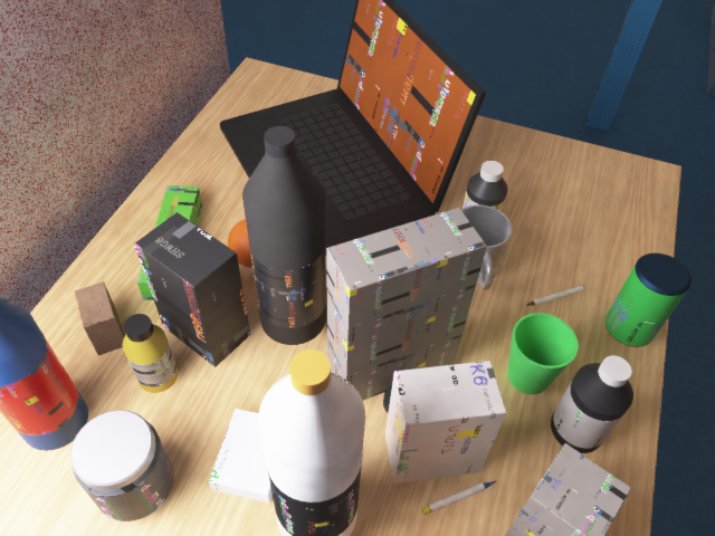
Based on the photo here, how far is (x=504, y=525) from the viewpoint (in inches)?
28.38

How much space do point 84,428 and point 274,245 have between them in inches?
10.55

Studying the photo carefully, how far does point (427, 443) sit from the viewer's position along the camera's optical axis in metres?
0.671

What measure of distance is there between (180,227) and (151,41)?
435 mm

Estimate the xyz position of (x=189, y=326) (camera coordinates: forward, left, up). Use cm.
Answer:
(79.6, 20.3, -7.1)

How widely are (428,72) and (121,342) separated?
56.0cm

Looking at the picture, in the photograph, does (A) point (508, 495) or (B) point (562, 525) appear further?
(A) point (508, 495)

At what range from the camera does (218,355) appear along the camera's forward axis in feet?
2.699

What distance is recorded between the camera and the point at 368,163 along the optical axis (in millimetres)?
1062

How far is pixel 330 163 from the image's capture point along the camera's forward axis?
3.476 feet

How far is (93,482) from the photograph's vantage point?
2.084ft

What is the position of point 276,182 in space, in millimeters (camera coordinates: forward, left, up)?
(660, 81, 86)

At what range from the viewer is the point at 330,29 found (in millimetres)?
2465

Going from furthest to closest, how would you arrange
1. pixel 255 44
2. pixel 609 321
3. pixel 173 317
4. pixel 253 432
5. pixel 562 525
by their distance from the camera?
pixel 255 44 → pixel 609 321 → pixel 173 317 → pixel 253 432 → pixel 562 525

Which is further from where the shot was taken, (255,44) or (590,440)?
(255,44)

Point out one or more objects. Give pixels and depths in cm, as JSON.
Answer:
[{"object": "box", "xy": [99, 318], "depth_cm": 79.6}, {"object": "bottle", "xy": [287, 241], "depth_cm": 69.9}, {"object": "pen", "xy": [555, 296], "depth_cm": 91.2}]

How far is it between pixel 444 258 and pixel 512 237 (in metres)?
0.372

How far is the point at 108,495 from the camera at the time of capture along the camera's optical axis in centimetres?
64.7
